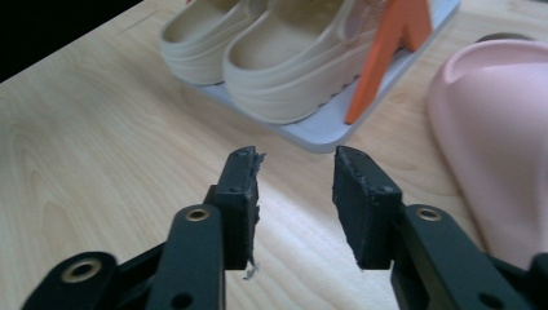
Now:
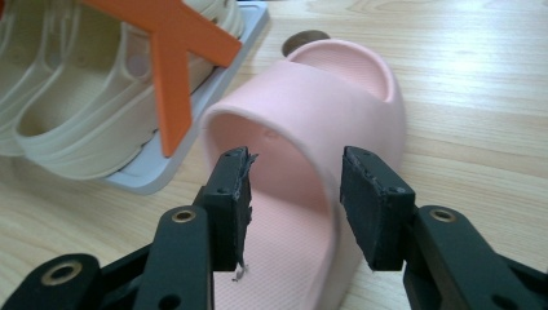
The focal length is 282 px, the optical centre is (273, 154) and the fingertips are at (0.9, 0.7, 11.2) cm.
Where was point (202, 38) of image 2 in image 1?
[417, 14]
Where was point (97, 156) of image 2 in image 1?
[286, 104]
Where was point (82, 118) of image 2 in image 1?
[294, 64]
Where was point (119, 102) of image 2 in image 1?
[323, 59]
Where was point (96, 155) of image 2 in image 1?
[286, 103]
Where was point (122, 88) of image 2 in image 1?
[330, 46]
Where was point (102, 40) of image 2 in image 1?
out of view
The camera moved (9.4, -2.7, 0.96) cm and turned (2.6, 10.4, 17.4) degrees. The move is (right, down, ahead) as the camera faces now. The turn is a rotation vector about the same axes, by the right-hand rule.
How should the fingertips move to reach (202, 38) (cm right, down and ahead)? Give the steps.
Match in image 1: (417, 14)
Lens distortion: small
With the camera's turn undone = (417, 14) rotated by (-2.6, -10.4, -17.4) degrees = (314, 11)
Disparity in x = 314 - 202 = 112 px
Pixels from centre = 314 - 273 = 41 px
Depth = (focal length * move right - pixels from centre * move ahead) / disparity = (282 * 9.4 - 41 * 0.96) / 112 = (2650.8 - 39.36) / 112 = 2611.44 / 112 = 23.3 cm
Right of the camera = (x - centre x) * depth / focal length = (202 - 273) * 23.3 / 282 = -5.9 cm
Down from the camera = (y - centre y) * depth / focal length = (38 - 154) * 23.3 / 282 = -9.6 cm
From the fingertips = (right, down, depth) - fingertips = (-5.9, -9.6, 23.3) - (0.9, 0.7, 11.2) = (-6.8, -10.3, 12.1) cm
Would closing now pinch that exact spot? no
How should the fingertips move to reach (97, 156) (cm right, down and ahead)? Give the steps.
Match in image 1: (286, 104)
Lens distortion: small
With the camera's turn undone = (286, 104) rotated by (-2.6, -10.4, -17.4) degrees = (222, 123)
Disparity in x = 222 - 97 = 125 px
Pixels from centre = 222 - 273 = -51 px
Depth = (focal length * move right - pixels from centre * move ahead) / disparity = (282 * 9.4 - (-51) * 0.96) / 125 = (2650.8 - (-48.96)) / 125 = 2699.76 / 125 = 21.6 cm
Right of the camera = (x - centre x) * depth / focal length = (97 - 273) * 21.6 / 282 = -13.5 cm
Down from the camera = (y - centre y) * depth / focal length = (156 - 154) * 21.6 / 282 = 0.2 cm
From the fingertips = (right, down, depth) - fingertips = (-13.5, 0.2, 21.6) - (0.9, 0.7, 11.2) = (-14.4, -0.5, 10.4) cm
Would closing now pinch that exact spot? no
